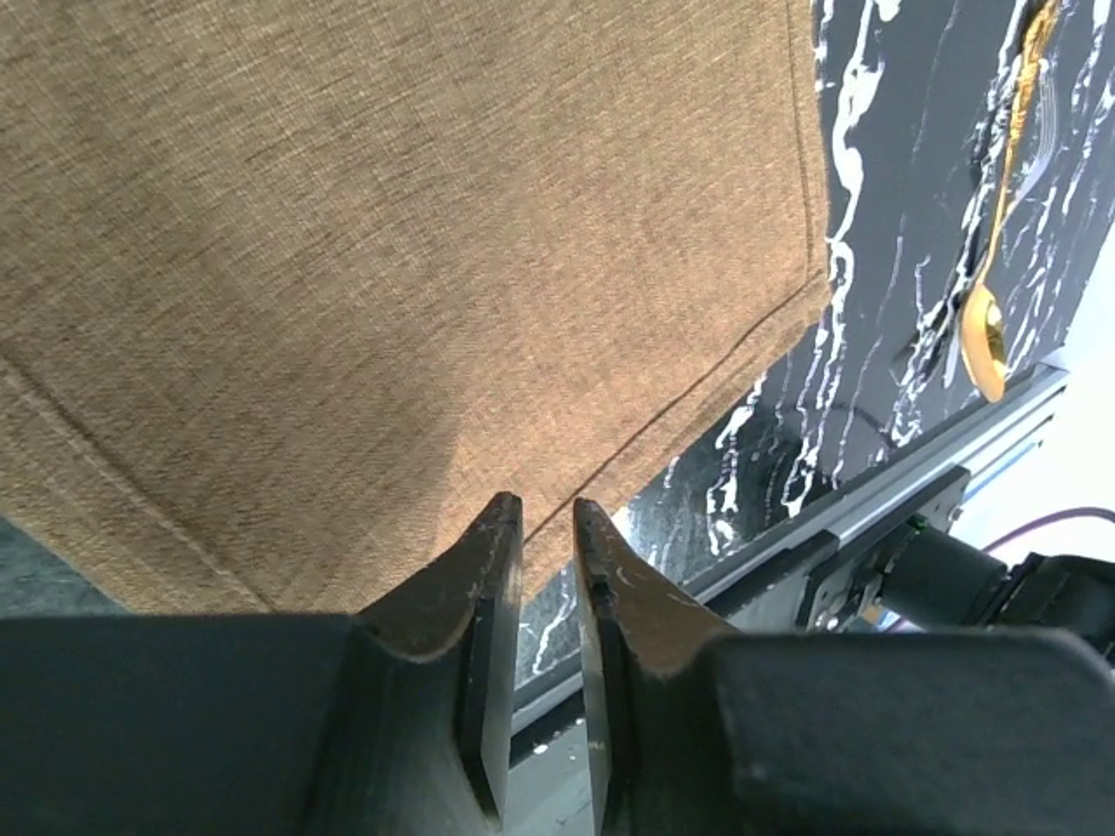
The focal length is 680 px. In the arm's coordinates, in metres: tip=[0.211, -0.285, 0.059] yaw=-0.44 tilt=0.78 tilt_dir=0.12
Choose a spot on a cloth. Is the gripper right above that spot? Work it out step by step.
Cloth: pixel (361, 269)
Spot straight below the gripper: (445, 436)
Error right in the picture ~ -0.018 m
Error up in the picture ~ 0.048 m
Picture right, in the arm's axes = (cos(yaw), sin(yaw)) = (cos(-0.44), sin(-0.44)) = (0.905, -0.426)
Picture up, in the arm's axes = (-sin(yaw), cos(yaw)) = (0.426, 0.905)
Move = error right * picture right + error up * picture up = -0.018 * (0.905, -0.426) + 0.048 * (0.426, 0.905) = (0.004, 0.051) m
Goal = tip + move = (0.211, -0.285) + (0.004, 0.051) = (0.215, -0.234) m
Length of the move = sqrt(0.004**2 + 0.051**2) = 0.051 m
Lined up (within 0.02 m)? 0.051 >= 0.02, so no
